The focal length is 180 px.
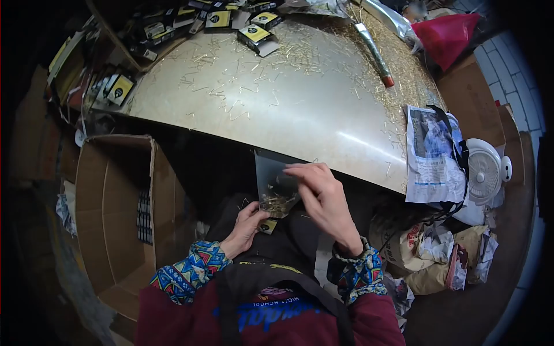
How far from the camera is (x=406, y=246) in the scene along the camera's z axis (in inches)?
24.45

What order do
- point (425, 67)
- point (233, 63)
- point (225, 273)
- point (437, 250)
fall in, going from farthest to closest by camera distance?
point (437, 250) → point (425, 67) → point (233, 63) → point (225, 273)

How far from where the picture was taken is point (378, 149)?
36.9cm

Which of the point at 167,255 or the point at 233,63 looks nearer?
the point at 233,63

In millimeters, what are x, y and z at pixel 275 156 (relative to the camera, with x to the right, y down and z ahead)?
(-8, -41, 343)

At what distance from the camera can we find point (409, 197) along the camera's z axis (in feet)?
1.213

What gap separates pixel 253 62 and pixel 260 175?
255 mm

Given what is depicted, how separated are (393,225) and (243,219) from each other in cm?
75.9

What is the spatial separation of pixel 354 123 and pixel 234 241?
1.206ft

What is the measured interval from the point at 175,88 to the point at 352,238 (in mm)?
446

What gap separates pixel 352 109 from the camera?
1.186ft

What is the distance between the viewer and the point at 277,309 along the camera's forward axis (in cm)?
20.4

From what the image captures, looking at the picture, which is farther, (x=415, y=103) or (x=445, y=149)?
(x=415, y=103)

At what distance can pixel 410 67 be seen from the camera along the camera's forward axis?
0.419m

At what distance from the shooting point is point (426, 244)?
2.169 feet

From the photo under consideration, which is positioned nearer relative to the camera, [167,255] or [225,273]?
[225,273]

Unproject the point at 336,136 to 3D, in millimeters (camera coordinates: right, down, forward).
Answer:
(119, -86, 352)

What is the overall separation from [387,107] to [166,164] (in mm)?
609

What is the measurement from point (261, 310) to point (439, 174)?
0.514 meters

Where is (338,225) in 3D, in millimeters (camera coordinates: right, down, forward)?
(86, 68, 239)

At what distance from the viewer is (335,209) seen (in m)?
0.237

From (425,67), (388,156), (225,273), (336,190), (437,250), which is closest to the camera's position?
(336,190)

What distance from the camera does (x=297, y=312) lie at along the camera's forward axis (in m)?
0.204
